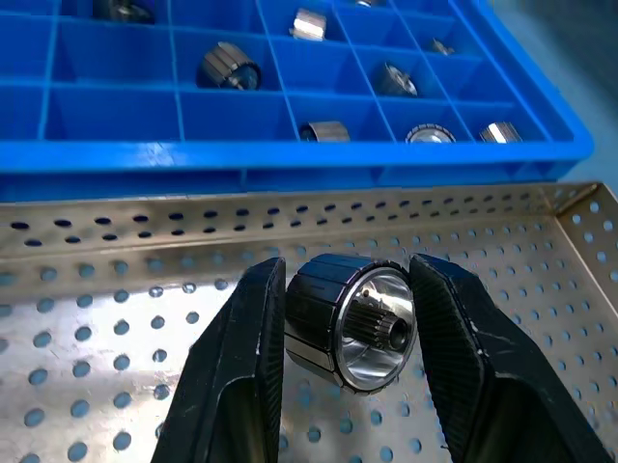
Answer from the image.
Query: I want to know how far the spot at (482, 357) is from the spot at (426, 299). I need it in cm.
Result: Approx. 2.5 cm
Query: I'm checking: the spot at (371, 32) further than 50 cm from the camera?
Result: No
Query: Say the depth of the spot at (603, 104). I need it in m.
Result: Approx. 0.357 m
